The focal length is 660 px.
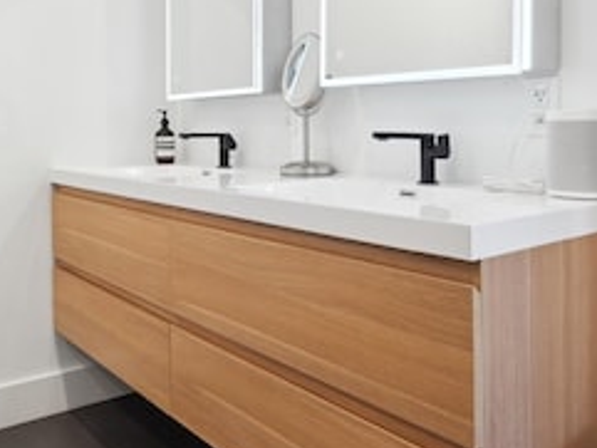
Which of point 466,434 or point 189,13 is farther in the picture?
point 189,13

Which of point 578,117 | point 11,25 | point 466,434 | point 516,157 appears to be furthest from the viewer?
point 11,25

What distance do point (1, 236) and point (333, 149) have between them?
49.3 inches

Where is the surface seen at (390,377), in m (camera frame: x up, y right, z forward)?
(-0.24, 0.15, 1.15)

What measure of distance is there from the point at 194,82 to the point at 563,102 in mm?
1519

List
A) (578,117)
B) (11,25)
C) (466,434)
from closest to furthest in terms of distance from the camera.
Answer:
(466,434), (578,117), (11,25)

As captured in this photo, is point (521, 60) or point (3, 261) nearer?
point (521, 60)

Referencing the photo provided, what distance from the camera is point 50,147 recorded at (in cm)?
246

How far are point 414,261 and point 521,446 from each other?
34 cm

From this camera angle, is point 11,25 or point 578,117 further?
point 11,25

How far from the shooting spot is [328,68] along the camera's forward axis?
1.89 m

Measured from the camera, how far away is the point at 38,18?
235cm

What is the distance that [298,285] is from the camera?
1.31 metres

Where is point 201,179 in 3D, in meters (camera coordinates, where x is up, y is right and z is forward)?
(0.15, -0.30, 2.04)

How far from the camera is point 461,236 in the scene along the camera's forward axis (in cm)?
98

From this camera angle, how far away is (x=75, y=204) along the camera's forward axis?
2304 millimetres

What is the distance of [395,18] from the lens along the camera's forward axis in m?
1.69

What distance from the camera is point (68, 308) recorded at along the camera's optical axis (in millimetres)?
2439

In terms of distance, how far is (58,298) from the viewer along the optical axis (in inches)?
99.1

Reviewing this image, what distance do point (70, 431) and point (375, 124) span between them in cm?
153

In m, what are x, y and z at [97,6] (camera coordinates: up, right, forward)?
(0.86, -0.78, 2.48)

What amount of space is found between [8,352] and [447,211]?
190 centimetres

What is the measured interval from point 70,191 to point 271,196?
1230 mm
